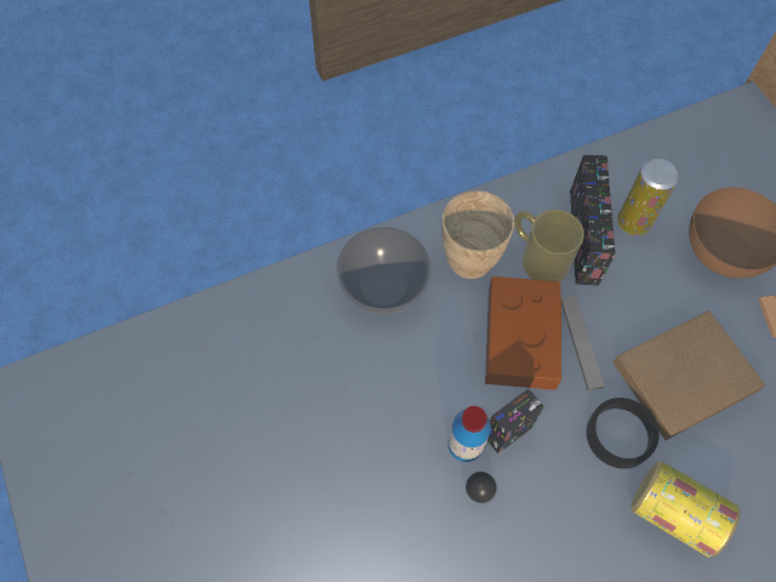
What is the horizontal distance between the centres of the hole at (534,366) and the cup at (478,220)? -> 20.3 centimeters
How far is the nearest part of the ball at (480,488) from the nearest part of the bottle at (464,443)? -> 2.0 centimeters
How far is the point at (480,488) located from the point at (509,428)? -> 8.8 centimeters
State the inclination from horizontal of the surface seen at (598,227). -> 0°
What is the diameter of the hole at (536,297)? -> 1.7 centimeters
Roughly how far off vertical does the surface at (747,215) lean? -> 29°
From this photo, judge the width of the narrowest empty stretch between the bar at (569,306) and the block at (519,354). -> 0.7 centimeters
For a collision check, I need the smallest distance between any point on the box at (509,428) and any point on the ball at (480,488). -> 3.6 centimeters
